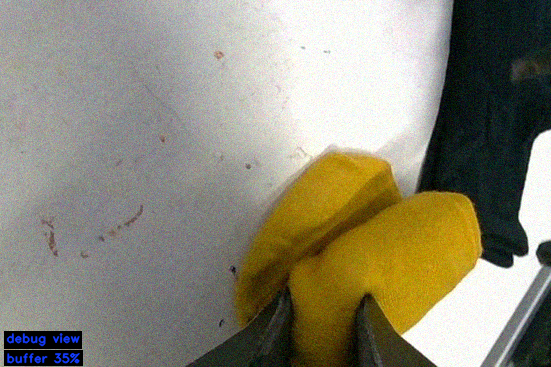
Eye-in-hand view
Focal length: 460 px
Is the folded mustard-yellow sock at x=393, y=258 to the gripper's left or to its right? right
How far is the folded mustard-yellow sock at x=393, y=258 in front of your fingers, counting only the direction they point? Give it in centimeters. 0.9 cm
